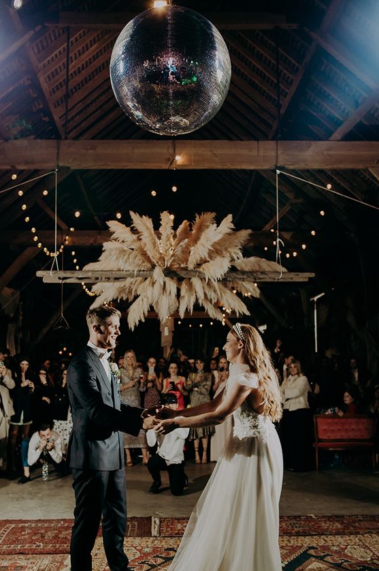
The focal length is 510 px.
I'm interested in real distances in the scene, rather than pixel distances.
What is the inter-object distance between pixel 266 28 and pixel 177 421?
535cm

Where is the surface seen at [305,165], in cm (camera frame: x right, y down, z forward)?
(144, -149, 641)

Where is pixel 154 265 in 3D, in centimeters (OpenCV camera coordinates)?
(-33, -19, 480)

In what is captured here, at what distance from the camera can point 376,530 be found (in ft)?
15.0

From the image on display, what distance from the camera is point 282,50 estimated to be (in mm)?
6949

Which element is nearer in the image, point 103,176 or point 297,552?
point 297,552

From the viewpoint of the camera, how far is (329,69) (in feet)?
22.1

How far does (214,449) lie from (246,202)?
21.2 feet

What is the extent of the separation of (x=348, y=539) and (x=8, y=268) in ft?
28.7

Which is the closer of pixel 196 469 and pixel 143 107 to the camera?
pixel 143 107

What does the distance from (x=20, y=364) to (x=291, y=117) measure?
5.75 meters

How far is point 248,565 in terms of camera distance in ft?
9.04

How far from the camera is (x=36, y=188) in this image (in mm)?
9744

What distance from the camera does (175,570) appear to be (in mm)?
2963

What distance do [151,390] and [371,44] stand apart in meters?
5.30

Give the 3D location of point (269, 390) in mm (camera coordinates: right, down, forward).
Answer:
(479, 634, 3096)

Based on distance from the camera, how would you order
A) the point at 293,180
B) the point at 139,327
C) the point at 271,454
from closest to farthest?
1. the point at 271,454
2. the point at 293,180
3. the point at 139,327

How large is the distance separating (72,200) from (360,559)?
9.50 m

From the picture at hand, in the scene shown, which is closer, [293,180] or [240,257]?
[240,257]

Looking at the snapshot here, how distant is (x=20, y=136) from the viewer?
8272 mm

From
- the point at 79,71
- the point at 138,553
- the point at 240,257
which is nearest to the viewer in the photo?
the point at 138,553

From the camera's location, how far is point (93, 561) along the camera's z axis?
370 cm

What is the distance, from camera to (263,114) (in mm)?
8428
